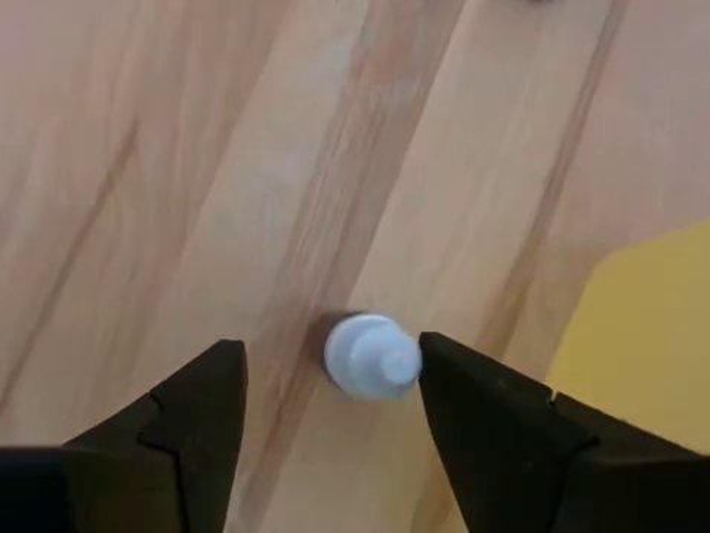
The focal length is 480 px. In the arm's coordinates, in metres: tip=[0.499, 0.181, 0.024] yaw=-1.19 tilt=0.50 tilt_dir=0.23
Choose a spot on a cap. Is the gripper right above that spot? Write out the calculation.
Cap: pixel (372, 357)
Where the gripper would land: (334, 350)
Offset right in the image ≈ 0.003 m
Offset up in the image ≈ -0.001 m
Image right, in the arm's axes = (cos(yaw), sin(yaw)) = (cos(-1.19), sin(-1.19)) = (0.372, -0.928)
Image up, in the arm's axes = (-sin(yaw), cos(yaw)) = (0.928, 0.372)
Move = offset right × image right + offset up × image up = 0.003 × (0.372, -0.928) + (-0.001) × (0.928, 0.372) = (0.000, -0.003) m
Goal = tip + move = (0.499, 0.181) + (0.000, -0.003) = (0.499, 0.178) m
Length of the move = √(0.000² + (-0.003)²) = 0.003 m
Lined up (within 0.02 m)? 0.003 < 0.02, so yes
